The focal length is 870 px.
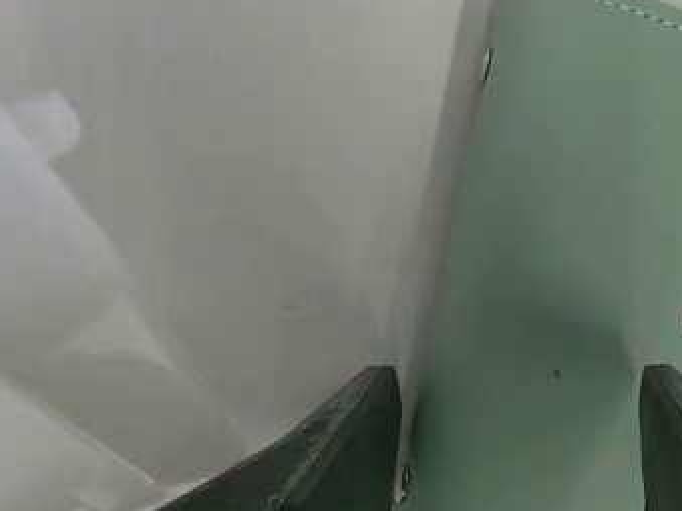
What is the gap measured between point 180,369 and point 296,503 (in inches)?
2.11

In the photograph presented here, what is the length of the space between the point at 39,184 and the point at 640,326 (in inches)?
3.84

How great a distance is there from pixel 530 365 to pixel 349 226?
38 mm

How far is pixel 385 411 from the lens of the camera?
5.18 inches

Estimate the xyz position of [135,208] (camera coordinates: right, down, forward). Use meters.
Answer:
(-0.028, -0.007, 0.133)

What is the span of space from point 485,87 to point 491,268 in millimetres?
30

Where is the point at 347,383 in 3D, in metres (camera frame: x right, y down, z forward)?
(0.001, 0.020, 0.135)

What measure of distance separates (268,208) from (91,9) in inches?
1.43

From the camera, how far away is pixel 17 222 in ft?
0.42

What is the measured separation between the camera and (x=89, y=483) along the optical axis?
13.6 centimetres

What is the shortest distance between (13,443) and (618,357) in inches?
3.74

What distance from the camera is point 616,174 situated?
145 millimetres

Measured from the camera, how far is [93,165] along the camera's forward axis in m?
0.13

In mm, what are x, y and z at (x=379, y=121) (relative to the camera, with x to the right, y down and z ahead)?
(7, -22, 144)

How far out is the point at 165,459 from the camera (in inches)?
5.50

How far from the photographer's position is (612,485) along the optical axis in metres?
0.15

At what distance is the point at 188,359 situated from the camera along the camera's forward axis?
0.455 ft

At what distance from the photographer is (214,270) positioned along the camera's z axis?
138 millimetres
